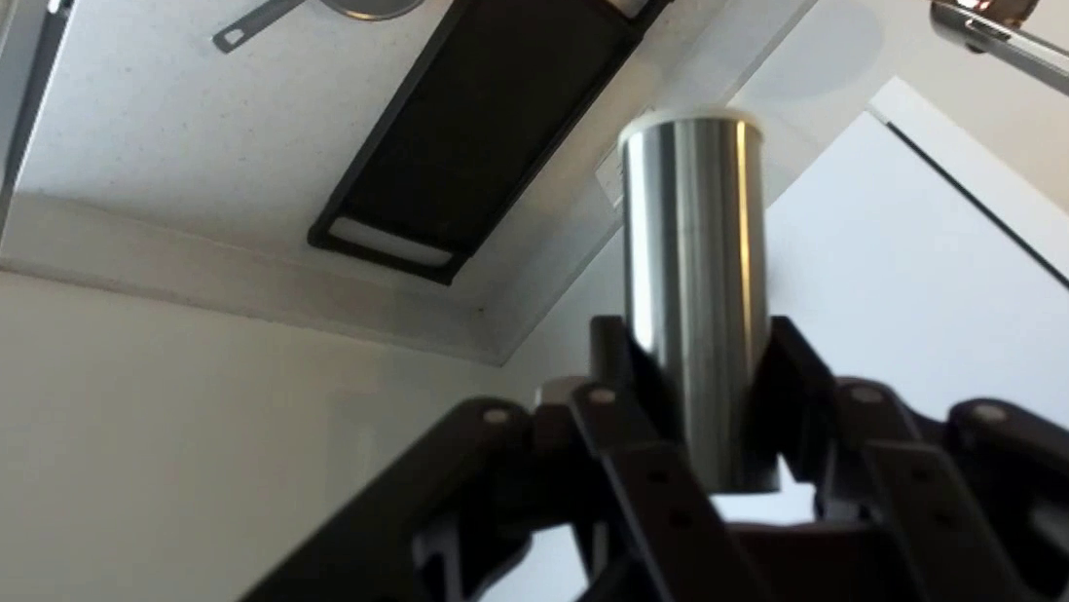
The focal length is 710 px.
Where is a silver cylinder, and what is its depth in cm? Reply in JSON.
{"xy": [697, 316], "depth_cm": 14.5}
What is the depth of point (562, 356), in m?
1.024
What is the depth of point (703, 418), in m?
0.141
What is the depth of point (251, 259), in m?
0.929
